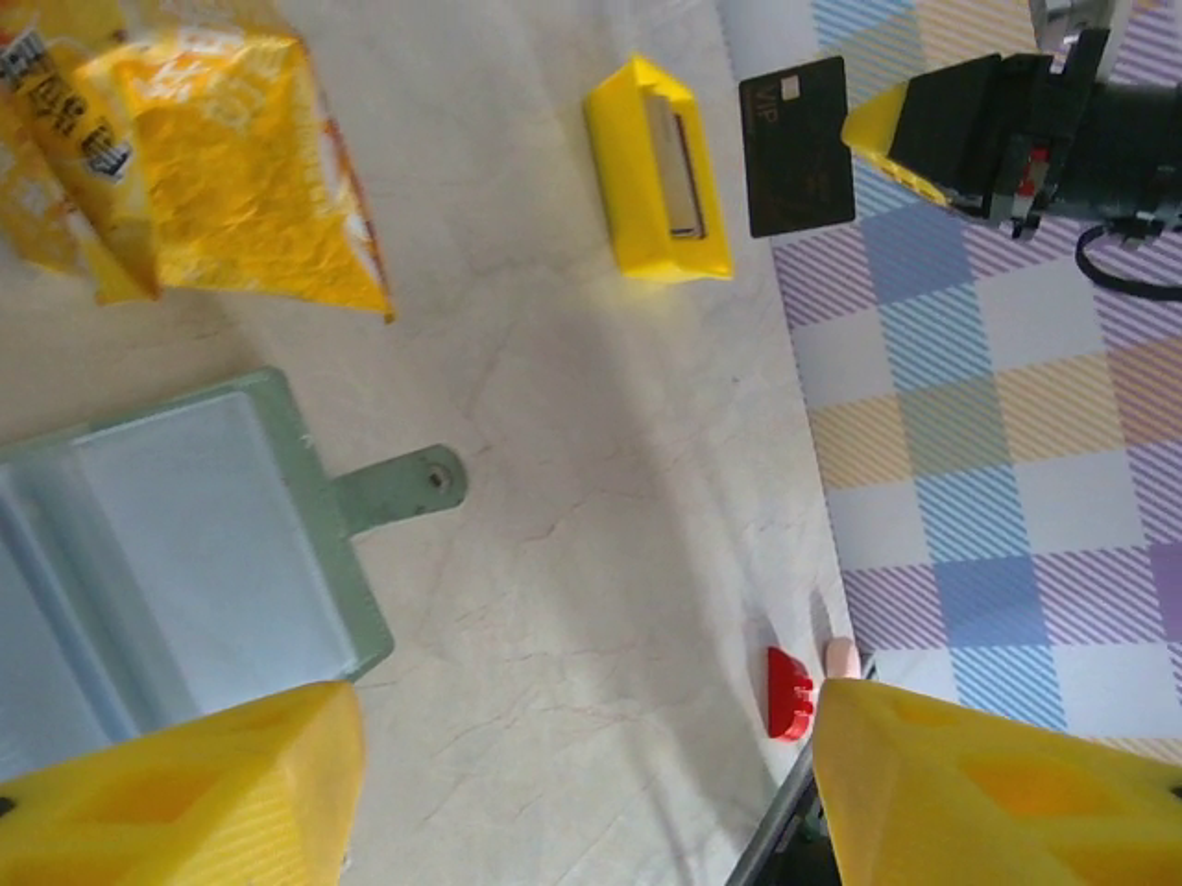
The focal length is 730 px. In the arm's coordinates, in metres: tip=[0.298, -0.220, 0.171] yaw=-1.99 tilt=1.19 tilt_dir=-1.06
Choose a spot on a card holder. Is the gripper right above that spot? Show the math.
Card holder: at (634, 176)
Where the gripper would land: (83, 730)
Offset right in the picture ≈ 0.212 m
Offset up in the picture ≈ 0.301 m
Picture right, in the arm's axes = (cos(yaw), sin(yaw)) = (cos(-1.99), sin(-1.99)) = (-0.407, -0.913)
Picture up, in the arm's axes = (-sin(yaw), cos(yaw)) = (0.913, -0.407)
Move = offset right × picture right + offset up × picture up = 0.212 × (-0.407, -0.913) + 0.301 × (0.913, -0.407) = (0.189, -0.316) m
Target = tip + move = (0.298, -0.220) + (0.189, -0.316) = (0.487, -0.536) m
Distance to move = √(0.189² + (-0.316)²) = 0.368 m
Lined up (within 0.02 m)? 0.368 ≥ 0.02, so no
